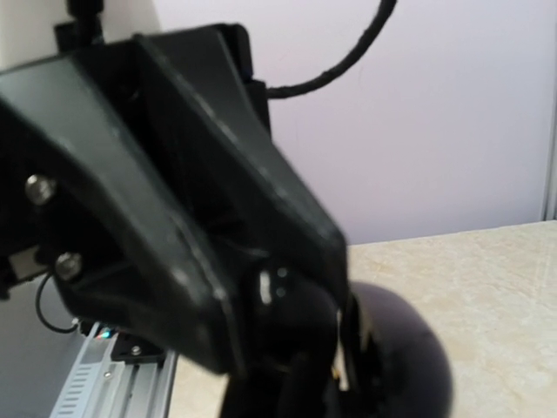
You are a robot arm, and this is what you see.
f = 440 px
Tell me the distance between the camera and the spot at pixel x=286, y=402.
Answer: 2.4 inches.
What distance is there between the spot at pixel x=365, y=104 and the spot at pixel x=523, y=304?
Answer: 16.2 inches.
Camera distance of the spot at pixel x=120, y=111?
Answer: 4.2 inches.
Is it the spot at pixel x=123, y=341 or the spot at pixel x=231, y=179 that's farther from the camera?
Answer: The spot at pixel x=123, y=341.
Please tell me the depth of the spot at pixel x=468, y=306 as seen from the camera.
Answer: 22.3 inches.
